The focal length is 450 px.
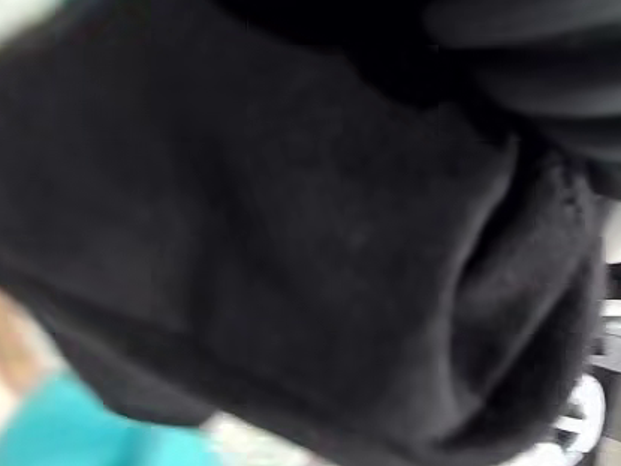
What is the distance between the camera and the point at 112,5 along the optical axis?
74mm

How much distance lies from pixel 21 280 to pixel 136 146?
0.026m

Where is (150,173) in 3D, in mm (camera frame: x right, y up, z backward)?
(-24, 9, -70)

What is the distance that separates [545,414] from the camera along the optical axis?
7.8 centimetres

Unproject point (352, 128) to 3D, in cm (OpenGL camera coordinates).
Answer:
(0.6, 1.6, -6.7)

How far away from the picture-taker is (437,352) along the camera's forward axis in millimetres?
62

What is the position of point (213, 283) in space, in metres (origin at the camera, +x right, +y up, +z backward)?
(-0.014, -0.008, -0.069)

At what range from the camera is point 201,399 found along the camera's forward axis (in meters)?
0.070

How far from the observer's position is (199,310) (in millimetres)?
69

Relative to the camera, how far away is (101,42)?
0.240ft

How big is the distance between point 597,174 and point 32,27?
3.80 inches

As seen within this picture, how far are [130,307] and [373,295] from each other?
3.6cm

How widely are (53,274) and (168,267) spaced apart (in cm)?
1.6

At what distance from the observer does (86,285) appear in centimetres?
7.0

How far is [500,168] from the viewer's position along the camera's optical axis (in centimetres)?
6.4

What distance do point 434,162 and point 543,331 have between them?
0.036m

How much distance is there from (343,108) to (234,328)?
3.6cm

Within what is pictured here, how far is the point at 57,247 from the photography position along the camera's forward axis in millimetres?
70
